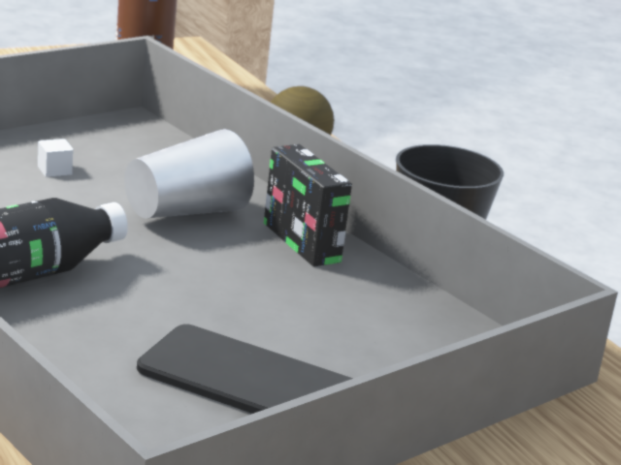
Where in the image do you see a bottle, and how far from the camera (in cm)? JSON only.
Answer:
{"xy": [53, 236], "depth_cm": 102.0}

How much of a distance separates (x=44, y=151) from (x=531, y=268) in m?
0.450

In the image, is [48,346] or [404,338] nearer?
[48,346]

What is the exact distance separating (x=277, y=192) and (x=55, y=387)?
1.293ft

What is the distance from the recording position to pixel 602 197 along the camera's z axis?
115.60 inches

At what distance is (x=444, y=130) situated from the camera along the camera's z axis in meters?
3.192

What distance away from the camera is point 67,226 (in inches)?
40.49

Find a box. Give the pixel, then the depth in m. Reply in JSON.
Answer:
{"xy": [307, 204], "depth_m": 1.112}

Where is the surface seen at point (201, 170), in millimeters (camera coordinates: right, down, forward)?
(-90, -51, 1134)

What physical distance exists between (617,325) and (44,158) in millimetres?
1444

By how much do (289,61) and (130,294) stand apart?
2519 mm

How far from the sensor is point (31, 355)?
0.813 metres

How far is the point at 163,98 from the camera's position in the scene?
136.4cm

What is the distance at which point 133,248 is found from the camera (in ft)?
3.646

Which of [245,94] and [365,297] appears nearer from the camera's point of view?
[365,297]

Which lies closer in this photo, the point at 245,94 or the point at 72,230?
the point at 72,230

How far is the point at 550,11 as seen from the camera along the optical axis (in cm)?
423.0

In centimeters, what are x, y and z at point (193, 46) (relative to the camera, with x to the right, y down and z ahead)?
(-13.5, -21.5, 159.7)

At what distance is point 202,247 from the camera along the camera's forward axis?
44.37 inches
